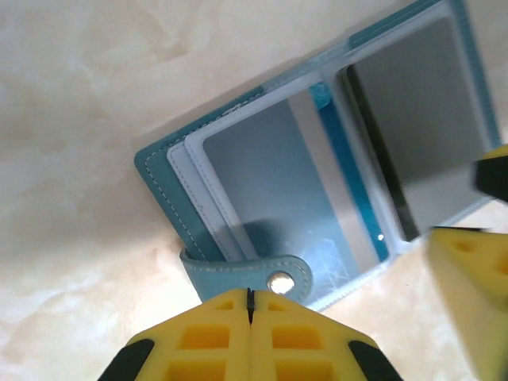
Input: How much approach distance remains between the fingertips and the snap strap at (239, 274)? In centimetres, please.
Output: 2.2
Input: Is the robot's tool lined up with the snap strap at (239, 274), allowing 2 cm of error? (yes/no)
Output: yes
